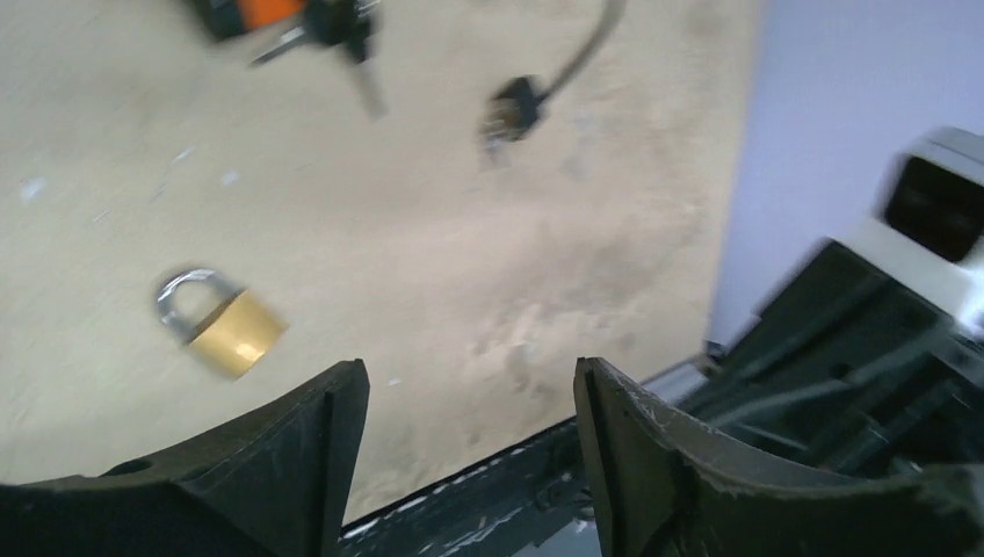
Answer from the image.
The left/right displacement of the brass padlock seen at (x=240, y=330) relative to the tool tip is 0.123m left.
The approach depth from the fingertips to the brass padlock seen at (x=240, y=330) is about 0.070m.
